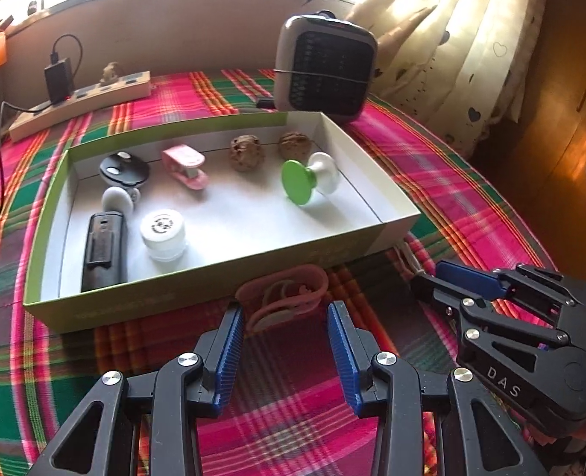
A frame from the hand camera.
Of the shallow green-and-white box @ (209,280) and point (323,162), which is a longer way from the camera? Of the shallow green-and-white box @ (209,280) and point (323,162), the one farther from the camera is point (323,162).
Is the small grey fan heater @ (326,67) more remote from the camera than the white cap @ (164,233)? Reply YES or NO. YES
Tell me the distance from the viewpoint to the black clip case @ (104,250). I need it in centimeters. The range from the camera to the black clip case @ (104,250) is 11.3 centimeters.
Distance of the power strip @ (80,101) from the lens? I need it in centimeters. The estimated depth of the power strip @ (80,101) from the camera is 24.2 centimeters.
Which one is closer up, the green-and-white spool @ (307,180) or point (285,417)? In the depth comparison of the green-and-white spool @ (307,180) and point (285,417), the closer one is point (285,417).
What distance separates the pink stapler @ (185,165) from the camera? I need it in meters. The camera sees the pink stapler @ (185,165) at a depth of 0.164 meters.
